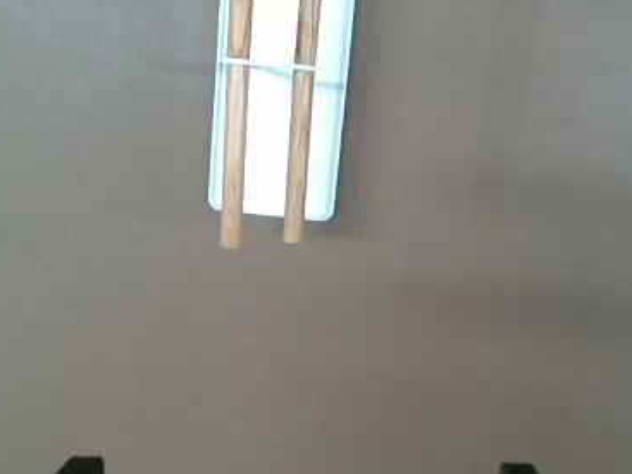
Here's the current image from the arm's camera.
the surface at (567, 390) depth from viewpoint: 58 centimetres
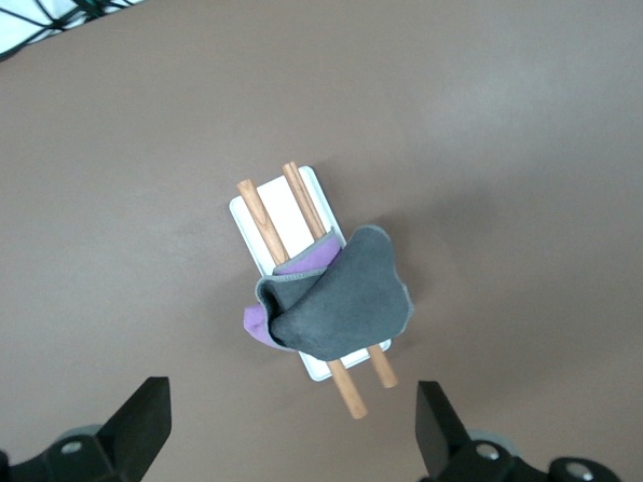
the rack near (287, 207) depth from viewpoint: 49 centimetres
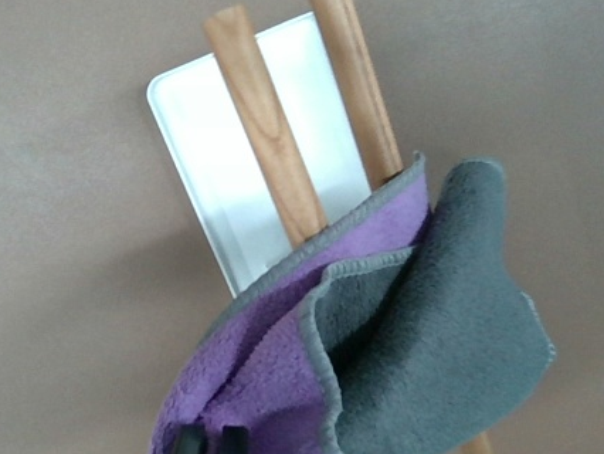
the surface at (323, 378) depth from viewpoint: 16 centimetres
